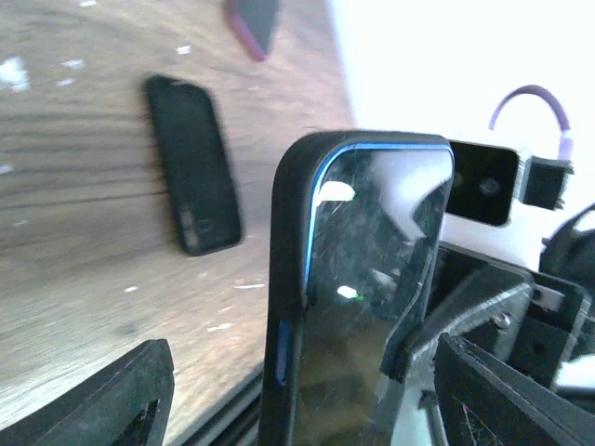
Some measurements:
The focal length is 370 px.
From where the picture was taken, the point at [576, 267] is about 21.8 cm away.
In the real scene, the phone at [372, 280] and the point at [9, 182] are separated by 20.6 cm, point to point.
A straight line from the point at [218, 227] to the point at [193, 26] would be 20.1 cm long.
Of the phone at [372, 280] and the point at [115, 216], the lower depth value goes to the phone at [372, 280].
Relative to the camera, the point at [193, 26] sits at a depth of 35.5 cm.
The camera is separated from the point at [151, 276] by 26.6 cm.
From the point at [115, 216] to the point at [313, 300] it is 20.7 cm.
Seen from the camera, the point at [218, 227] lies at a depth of 33.0 cm.
